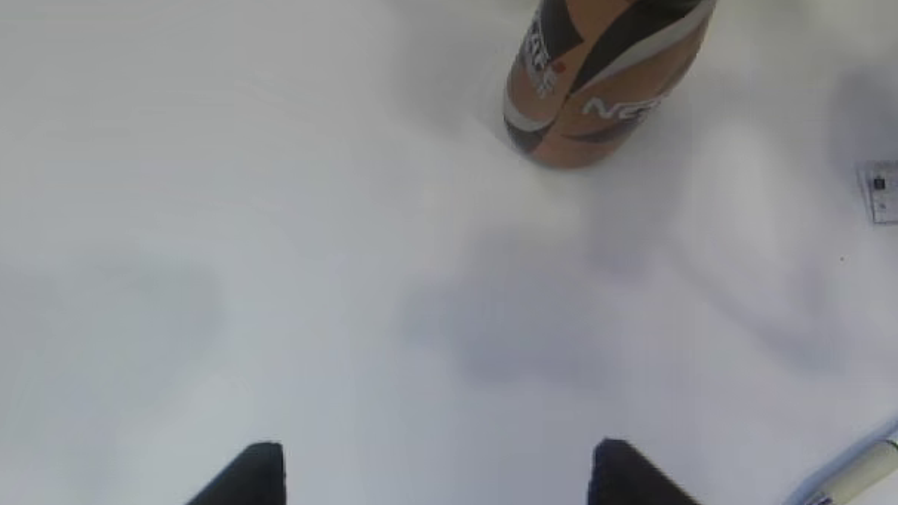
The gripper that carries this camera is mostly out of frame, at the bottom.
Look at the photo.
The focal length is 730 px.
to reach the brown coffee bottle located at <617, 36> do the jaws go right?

Yes.

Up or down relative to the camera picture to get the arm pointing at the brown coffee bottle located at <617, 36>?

Up.

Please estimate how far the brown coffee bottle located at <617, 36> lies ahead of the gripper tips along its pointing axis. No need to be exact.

147 mm.

